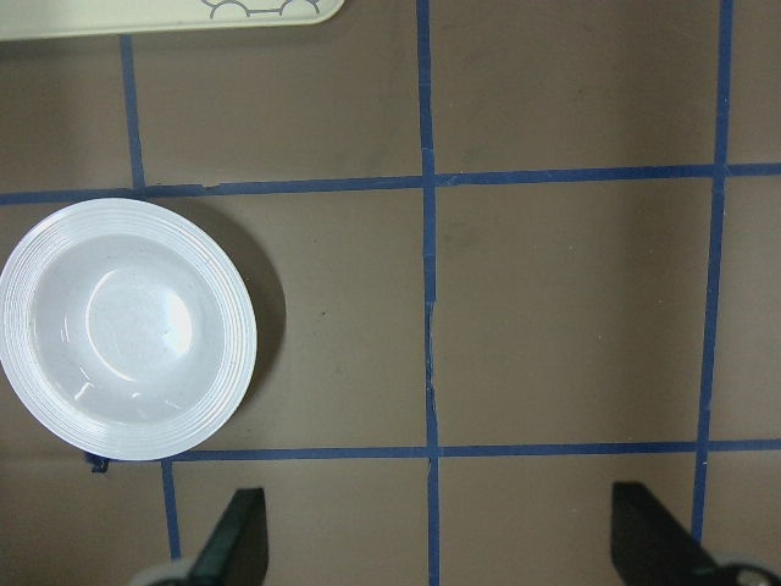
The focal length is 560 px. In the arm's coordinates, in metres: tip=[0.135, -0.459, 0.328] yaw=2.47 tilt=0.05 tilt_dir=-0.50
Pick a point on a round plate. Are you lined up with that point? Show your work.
Round plate: at (128, 344)
Where the gripper would land: (425, 321)
Error right in the picture: about -0.260 m
Error up in the picture: about -0.017 m
Picture right, in the arm's axes = (cos(yaw), sin(yaw)) = (cos(2.47), sin(2.47)) = (-0.783, 0.622)
Picture up, in the arm's axes = (-sin(yaw), cos(yaw)) = (-0.622, -0.783)
Move = error right * picture right + error up * picture up = -0.260 * (-0.783, 0.622) + (-0.017) * (-0.622, -0.783) = (0.214, -0.148) m
Goal = tip + move = (0.135, -0.459) + (0.214, -0.148) = (0.349, -0.607) m
Length of the move = sqrt(0.214^2 + (-0.148)^2) = 0.260 m
Lined up (within 0.02 m)? 0.260 >= 0.02, so no
